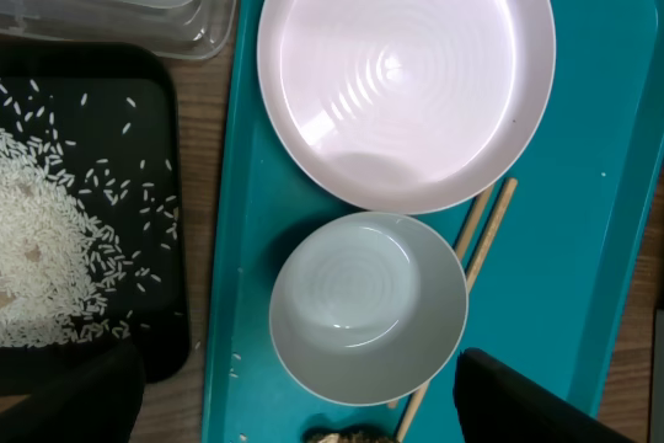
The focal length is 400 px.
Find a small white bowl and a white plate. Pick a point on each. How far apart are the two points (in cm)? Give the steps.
Small white bowl: at (369, 303), depth ~ 27.7 cm
White plate: at (405, 81), depth ~ 25.5 cm
Difference across the image ~ 14.7 cm
Depth difference = 27.7 - 25.5 = 2.2 cm
Distance = sqrt(difference across the image**2 + depth difference**2) = sqrt(14.7**2 + 2.2**2) = 14.9 cm
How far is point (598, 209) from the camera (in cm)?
29.5
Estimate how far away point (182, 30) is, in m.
0.23
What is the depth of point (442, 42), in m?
0.25
